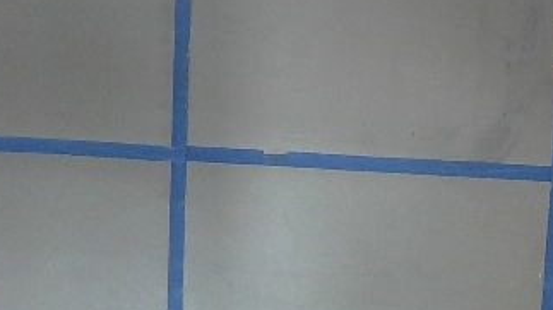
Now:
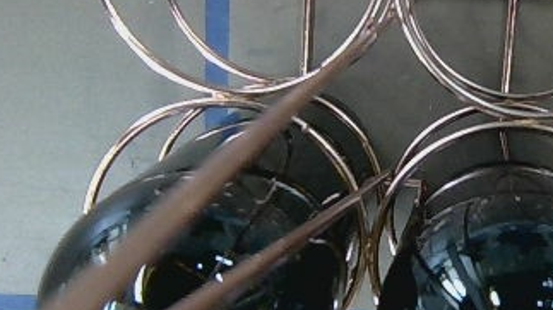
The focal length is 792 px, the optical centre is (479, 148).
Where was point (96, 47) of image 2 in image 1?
out of view
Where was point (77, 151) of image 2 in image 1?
[470, 56]
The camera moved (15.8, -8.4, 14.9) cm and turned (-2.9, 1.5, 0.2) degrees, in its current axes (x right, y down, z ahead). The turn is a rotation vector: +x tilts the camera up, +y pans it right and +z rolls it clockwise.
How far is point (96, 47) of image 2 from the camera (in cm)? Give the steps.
In image 1: out of view, so can't triangulate
Depth by eye ≈ 34.0 cm
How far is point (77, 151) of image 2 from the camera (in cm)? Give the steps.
In image 1: (470, 56)
Lens distortion: small
Without the rotation = (470, 56) rotated by (2.9, -1.5, -0.2) degrees = (449, 15)
Shift in x = 449 − 77 = 372 px
Pixels from centre = 449 − 479 = -30 px
Depth = (focal length × move right − pixels from centre × move ahead) / shift = (792 × 15.8 − (-30) × 14.9) / 372 = (12513.6 − (-447)) / 372 = 12960.6 / 372 = 34.8 cm
